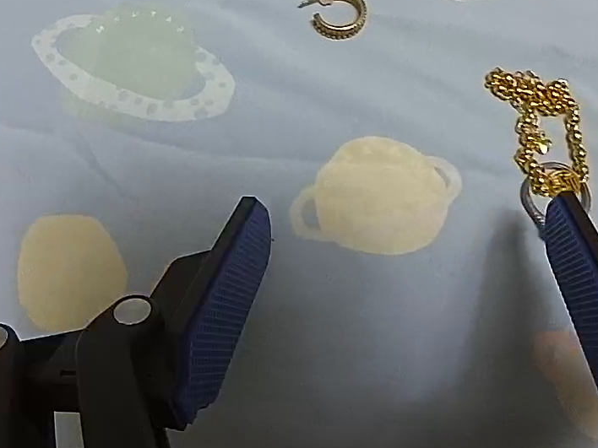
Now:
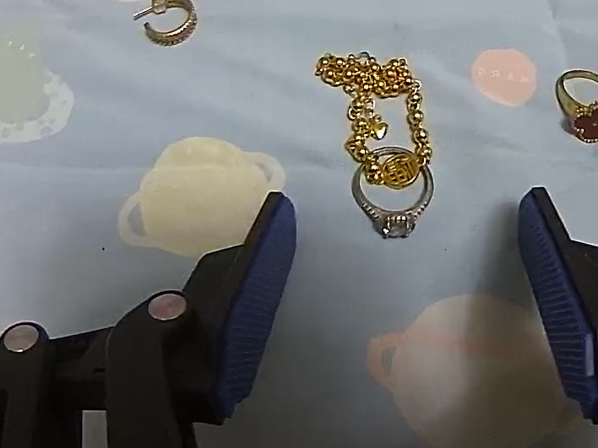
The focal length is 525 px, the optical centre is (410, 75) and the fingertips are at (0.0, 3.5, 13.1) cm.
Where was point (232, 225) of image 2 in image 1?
[411, 225]
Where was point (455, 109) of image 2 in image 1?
out of view
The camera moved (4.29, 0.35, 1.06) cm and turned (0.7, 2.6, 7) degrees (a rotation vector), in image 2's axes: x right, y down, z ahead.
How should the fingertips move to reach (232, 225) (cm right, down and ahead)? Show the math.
Same point in image 1: (411, 225)
Lens distortion: significant, but it mostly cancels in the depth
Corrected for the turn = (411, 225) rotated by (-0.7, -2.6, -7) degrees = (406, 232)
Parallax in x = 406 - 232 = 174 px
Pixels from centre = 406 - 410 = -4 px
Depth = (focal length * move right - pixels from centre * move ahead) / parallax = (525 * 4.29 - (-4) * 1.06) / 174 = (2252.25 - (-4.24)) / 174 = 2256.49 / 174 = 13.0 cm
Right of the camera ~ -4.7 cm
Down from the camera ~ 4.0 cm
Offset = (right, down, depth) - fingertips = (-4.7, 4.0, 13.0) - (0.0, 3.5, 13.1) = (-4.7, 0.5, -0.1) cm
Is that point where the fingertips would close? maybe
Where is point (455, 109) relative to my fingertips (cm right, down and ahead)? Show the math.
Same point in image 1: out of view, so can't triangulate
Depth by eye ~ 14.6 cm
Right of the camera = (x - centre x) * depth / focal length = (455 - 410) * 14.6 / 525 = 1.3 cm
Down from the camera = (y - centre y) * depth / focal length = (109 - 75) * 14.6 / 525 = 0.9 cm
Offset = (right, down, depth) - fingertips = (1.3, 0.9, 14.6) - (0.0, 3.5, 13.1) = (1.3, -2.6, 1.5) cm
Is that point where the fingertips would close? no
